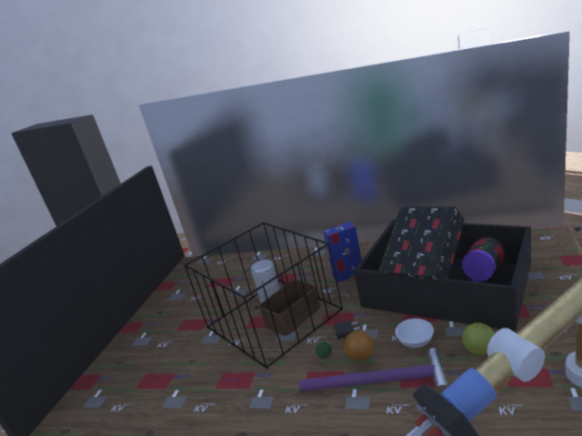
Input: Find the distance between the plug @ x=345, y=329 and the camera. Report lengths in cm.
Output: 115.3 cm
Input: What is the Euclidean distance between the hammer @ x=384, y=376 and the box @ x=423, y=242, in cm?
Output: 34.6 cm
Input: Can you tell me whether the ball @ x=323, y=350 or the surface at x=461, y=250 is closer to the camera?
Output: the ball @ x=323, y=350
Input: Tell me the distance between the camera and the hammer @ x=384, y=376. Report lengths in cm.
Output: 98.0 cm
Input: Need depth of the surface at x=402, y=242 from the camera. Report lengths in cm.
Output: 117.9 cm
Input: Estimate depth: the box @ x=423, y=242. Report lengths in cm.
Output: 113.6 cm
